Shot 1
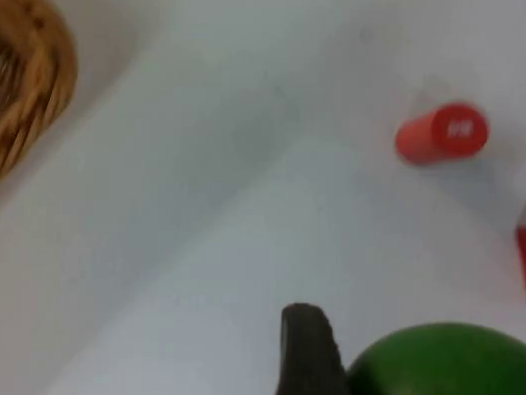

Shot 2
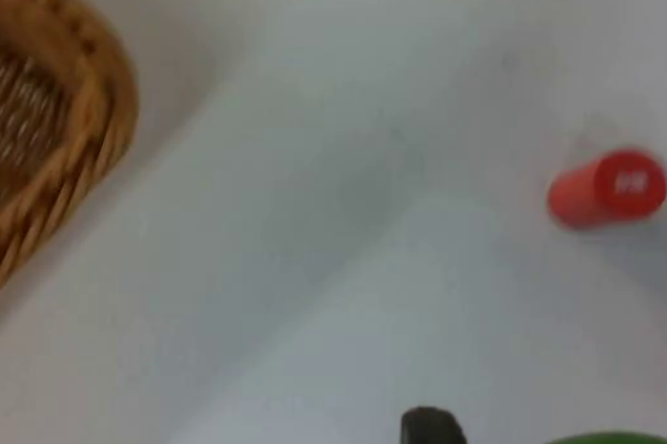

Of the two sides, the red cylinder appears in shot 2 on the right.
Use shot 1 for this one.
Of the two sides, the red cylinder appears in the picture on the right.
